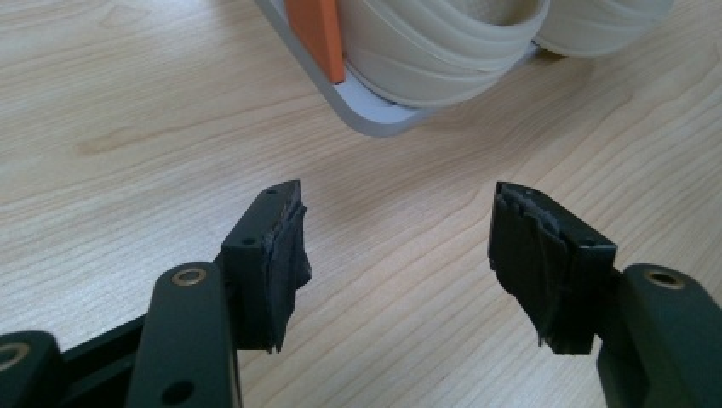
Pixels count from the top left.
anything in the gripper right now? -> nothing, jaws are empty
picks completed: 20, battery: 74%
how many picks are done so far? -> 20 picks have been completed.
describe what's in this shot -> An open black two-jaw gripper is over a light wood-grain surface, with cream ridged objects and an orange upright piece on a grey base at the top.
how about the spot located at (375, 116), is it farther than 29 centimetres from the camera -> Nope
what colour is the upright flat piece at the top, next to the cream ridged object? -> It's orange.
